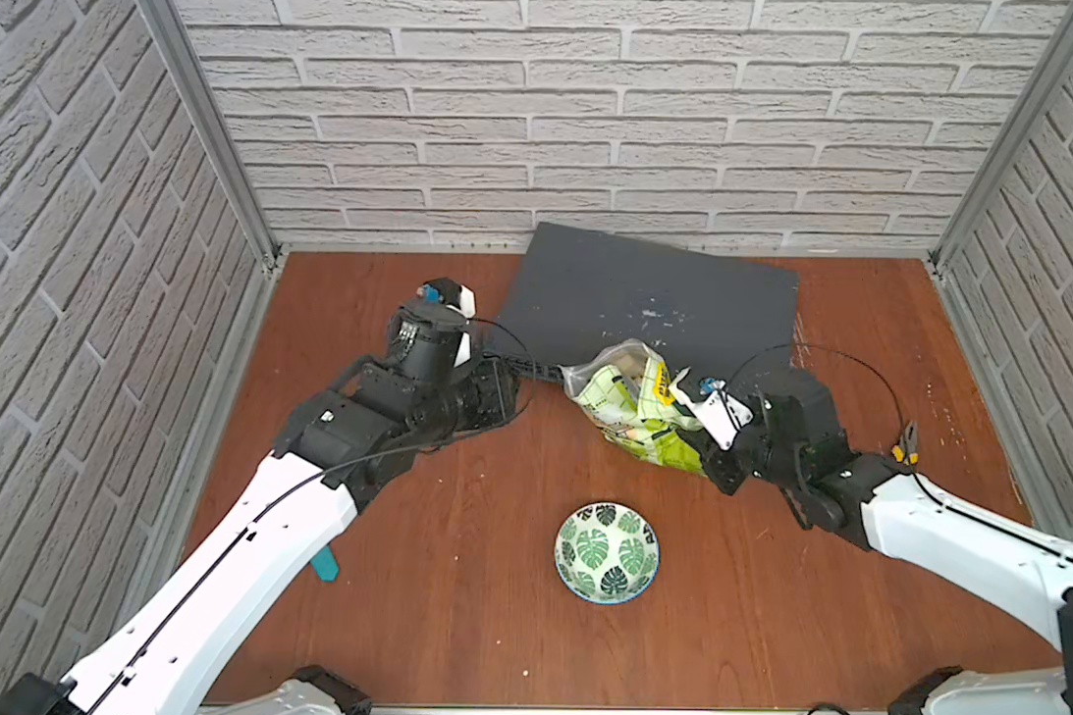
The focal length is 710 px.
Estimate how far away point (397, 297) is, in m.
1.171
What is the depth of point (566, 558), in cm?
86.5
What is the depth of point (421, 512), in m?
0.935
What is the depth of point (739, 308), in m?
1.111
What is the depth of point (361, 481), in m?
0.504
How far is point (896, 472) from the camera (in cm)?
63.3
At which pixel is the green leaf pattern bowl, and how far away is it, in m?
(608, 553), 0.890 m
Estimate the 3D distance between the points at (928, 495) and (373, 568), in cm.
64.0
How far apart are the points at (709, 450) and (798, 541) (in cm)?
24.8
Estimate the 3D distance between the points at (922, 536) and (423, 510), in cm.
60.7
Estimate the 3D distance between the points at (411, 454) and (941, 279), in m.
1.078
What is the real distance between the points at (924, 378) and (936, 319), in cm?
12.6
